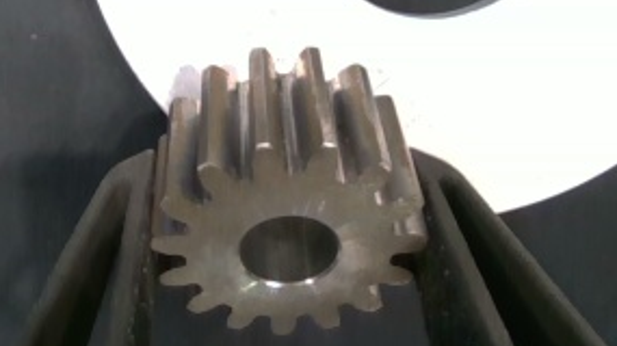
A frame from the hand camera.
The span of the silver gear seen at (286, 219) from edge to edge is 3.7 cm.
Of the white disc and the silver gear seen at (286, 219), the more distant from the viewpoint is the white disc.
